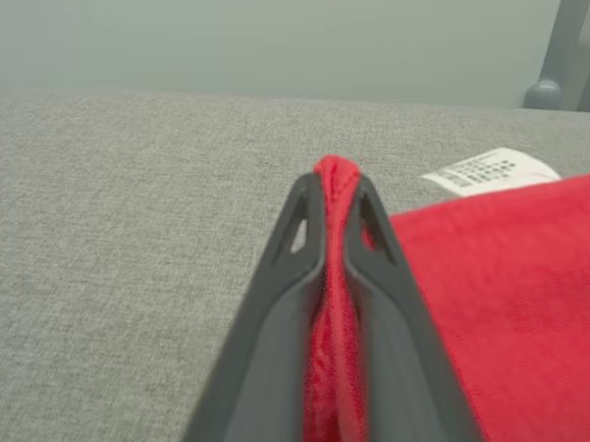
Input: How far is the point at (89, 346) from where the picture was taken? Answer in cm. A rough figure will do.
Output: 16 centimeters
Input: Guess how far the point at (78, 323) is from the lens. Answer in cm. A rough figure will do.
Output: 17 centimeters
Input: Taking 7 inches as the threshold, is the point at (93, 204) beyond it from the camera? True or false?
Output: True
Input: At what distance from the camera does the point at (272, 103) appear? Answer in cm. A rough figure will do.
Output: 28 centimeters
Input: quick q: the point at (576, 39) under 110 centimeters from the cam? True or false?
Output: True
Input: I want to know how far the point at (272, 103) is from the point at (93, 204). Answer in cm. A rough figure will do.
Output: 11 centimeters
